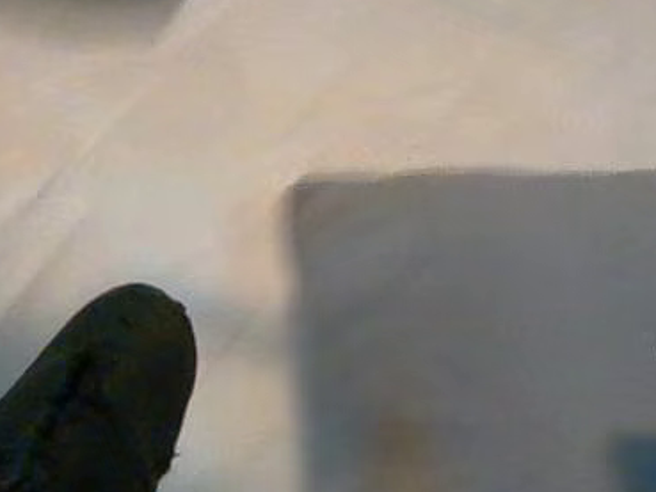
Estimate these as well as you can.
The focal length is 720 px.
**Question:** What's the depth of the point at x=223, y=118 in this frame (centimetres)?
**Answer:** 43.7 cm

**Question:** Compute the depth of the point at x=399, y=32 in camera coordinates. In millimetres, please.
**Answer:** 521 mm

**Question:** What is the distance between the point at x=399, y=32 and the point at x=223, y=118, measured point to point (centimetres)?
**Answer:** 15.9 cm

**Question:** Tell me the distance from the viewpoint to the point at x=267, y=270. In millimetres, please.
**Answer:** 356 mm

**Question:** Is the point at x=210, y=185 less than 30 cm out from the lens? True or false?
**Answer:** false

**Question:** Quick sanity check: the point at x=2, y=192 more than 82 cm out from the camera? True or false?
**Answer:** false

